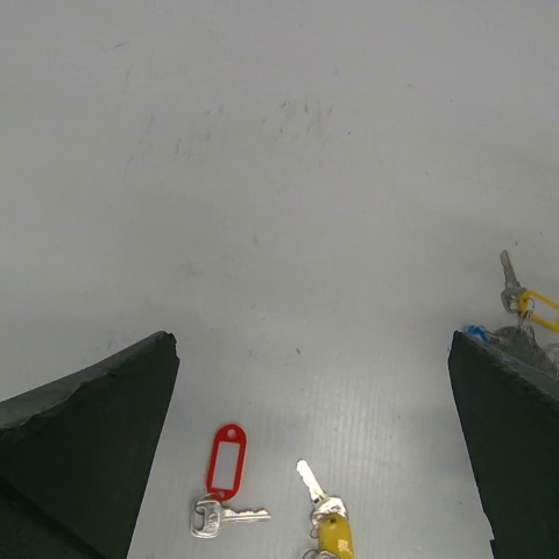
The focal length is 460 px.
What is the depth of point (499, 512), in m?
0.108
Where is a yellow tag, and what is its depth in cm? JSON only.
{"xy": [550, 313], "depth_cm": 37.9}
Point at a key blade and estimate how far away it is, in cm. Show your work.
Position in the image: (317, 494)
Opposite edges: (298, 463), (320, 499)
Apparent size = sqrt((320 - 298)^2 + (499 - 463)^2) = 42 px
Actual size: about 3.0 cm
Distance = focal length * actual size / apparent size = 460 * 3.0 / 42 = 32.9 cm
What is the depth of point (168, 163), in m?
0.354
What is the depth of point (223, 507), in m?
0.305
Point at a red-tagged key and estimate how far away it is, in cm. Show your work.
Position in the image: (228, 447)
Opposite edges: (220, 500), (234, 424)
Apparent size = sqrt((234 - 220)^2 + (500 - 424)^2) = 77 px
Actual size: about 5.0 cm
Distance = focal length * actual size / apparent size = 460 * 5.0 / 77 = 29.9 cm
